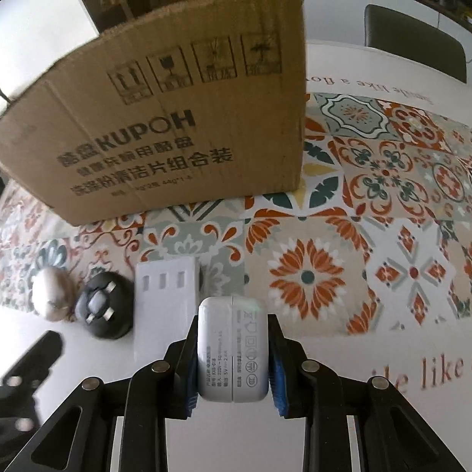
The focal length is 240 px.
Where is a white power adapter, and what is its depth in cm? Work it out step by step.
Location: (231, 334)
Opposite edges: (197, 349), (268, 349)
Span in the image = 268 - 197 = 71 px
Physical span ~ 2.7 cm
Depth = focal length * physical span / span in the image = 240 * 2.7 / 71 = 9.1 cm
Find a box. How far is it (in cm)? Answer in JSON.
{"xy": [185, 104], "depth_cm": 10.1}
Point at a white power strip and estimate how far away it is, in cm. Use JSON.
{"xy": [166, 285], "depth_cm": 15.8}
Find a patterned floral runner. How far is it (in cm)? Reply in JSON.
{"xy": [405, 226], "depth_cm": 15.9}
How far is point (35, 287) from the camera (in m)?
0.170
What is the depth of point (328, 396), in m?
0.058
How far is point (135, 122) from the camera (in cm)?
10.7
